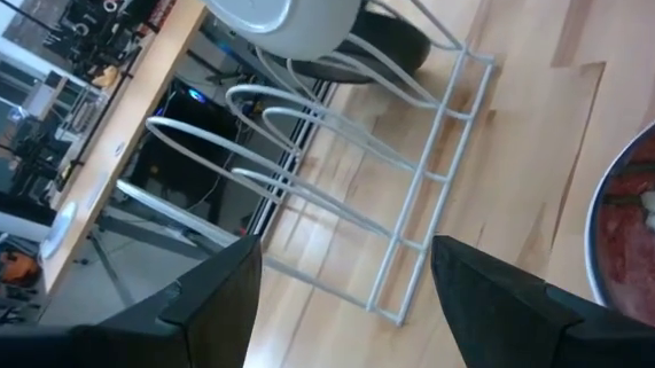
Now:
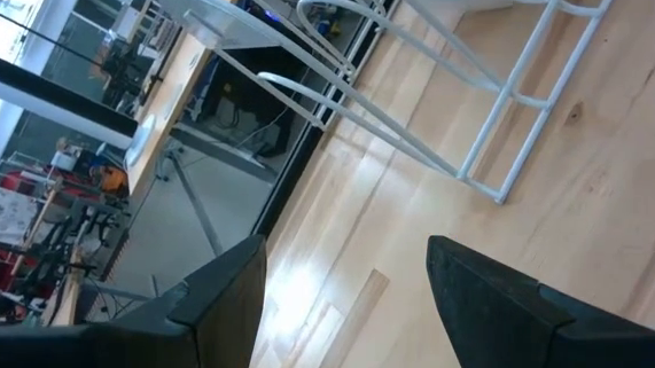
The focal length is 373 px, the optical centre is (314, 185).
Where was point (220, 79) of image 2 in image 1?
[147, 161]
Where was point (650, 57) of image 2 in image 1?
[479, 221]
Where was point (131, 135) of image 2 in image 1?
[47, 225]
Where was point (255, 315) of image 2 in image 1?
on the gripper
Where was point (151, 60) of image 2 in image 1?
[70, 143]
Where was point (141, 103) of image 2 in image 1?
[58, 188]
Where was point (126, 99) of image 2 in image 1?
[40, 183]
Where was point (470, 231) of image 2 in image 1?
[381, 348]
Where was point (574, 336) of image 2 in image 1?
on the gripper
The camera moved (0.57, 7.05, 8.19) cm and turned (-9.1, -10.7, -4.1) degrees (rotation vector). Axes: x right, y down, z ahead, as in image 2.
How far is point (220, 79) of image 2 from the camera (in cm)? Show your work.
In image 1: (147, 161)
Lens distortion: small
Corrected for the turn = (147, 161) rotated by (9.1, 10.7, 4.1) degrees = (226, 95)
Shift in y = 95 - 79 = 16 px
Pixels from centre = 95 - 185 = -90 px
Depth = (focal length * move down - pixels from centre * move ahead) / shift = (373 * 7.05 - (-90) * 8.19) / 16 = (2629.65 - (-737.1)) / 16 = 3366.75 / 16 = 210.4 cm
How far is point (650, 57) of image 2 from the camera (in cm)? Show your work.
In image 1: (479, 221)
Lens distortion: small
Corrected for the turn = (479, 221) rotated by (9.1, 10.7, 4.1) degrees = (568, 178)
Shift in y = 178 - 57 = 121 px
Pixels from centre = 178 - 185 = -7 px
Depth = (focal length * move down - pixels from centre * move ahead) / shift = (373 * 7.05 - (-7) * 8.19) / 121 = (2629.65 - (-57.33)) / 121 = 2686.98 / 121 = 22.2 cm
